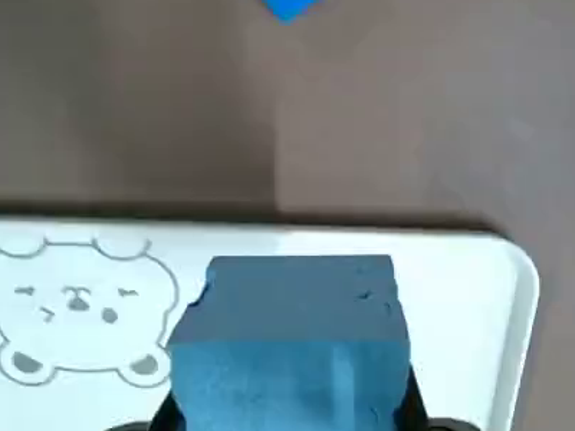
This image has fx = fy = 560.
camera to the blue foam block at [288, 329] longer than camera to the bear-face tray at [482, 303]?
No.

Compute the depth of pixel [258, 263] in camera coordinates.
I'd say 173 millimetres.

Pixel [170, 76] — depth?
It's roughly 248 millimetres from the lens.

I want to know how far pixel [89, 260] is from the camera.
I'd say 284 millimetres.

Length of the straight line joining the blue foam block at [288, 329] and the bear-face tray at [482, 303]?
Around 182 millimetres, point to point.

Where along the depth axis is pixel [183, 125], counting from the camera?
Pixel [183, 125] sits about 256 millimetres away.

